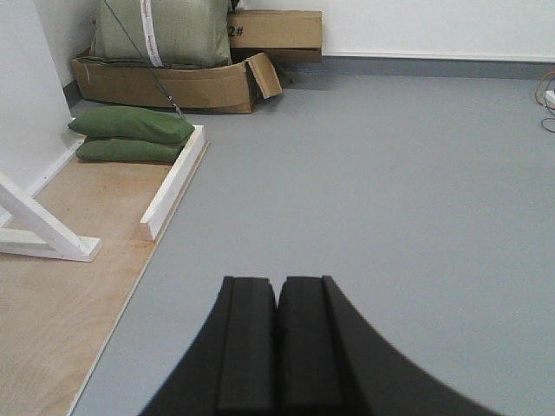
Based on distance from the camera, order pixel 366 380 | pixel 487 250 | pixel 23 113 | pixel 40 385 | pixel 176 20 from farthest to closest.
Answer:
1. pixel 176 20
2. pixel 23 113
3. pixel 487 250
4. pixel 40 385
5. pixel 366 380

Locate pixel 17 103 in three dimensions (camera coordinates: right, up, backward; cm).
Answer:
(-92.5, 32.3, -154.2)

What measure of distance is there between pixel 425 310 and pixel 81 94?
2027mm

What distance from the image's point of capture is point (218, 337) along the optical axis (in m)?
0.109

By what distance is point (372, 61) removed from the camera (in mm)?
2479

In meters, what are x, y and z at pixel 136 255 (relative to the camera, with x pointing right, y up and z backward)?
(-0.447, -0.197, -1.370)

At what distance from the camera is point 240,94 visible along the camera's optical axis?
2.104 metres

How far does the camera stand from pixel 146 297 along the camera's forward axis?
1.246 m

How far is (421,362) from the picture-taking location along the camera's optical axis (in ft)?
3.368

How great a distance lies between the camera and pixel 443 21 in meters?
2.303

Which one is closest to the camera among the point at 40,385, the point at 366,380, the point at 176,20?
the point at 366,380

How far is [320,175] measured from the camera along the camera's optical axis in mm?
1724

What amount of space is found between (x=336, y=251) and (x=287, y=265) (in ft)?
0.551

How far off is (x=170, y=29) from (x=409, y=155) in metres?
1.198

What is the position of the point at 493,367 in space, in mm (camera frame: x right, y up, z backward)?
(532, -426, -1056)

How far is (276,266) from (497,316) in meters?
0.631

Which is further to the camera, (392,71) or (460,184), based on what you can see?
(392,71)

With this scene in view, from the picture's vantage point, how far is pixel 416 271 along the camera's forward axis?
130.7cm

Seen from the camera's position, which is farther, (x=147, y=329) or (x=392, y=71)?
(x=392, y=71)

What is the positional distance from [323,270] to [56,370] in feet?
2.446

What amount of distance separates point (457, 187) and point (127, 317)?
49.07 inches

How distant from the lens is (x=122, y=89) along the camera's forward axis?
217.6 centimetres
